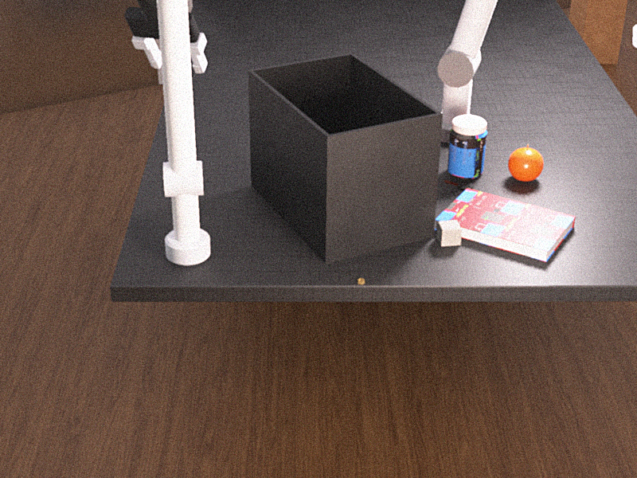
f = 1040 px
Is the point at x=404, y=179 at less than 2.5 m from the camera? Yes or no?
yes
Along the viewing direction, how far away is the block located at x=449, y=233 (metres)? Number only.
1.68
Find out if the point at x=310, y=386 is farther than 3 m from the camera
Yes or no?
no
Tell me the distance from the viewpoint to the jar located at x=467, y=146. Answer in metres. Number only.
1.86
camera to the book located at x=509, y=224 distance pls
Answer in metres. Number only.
1.71
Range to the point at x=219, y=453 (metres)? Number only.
2.23
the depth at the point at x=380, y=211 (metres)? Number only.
1.64
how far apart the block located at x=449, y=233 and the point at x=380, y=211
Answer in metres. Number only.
0.13
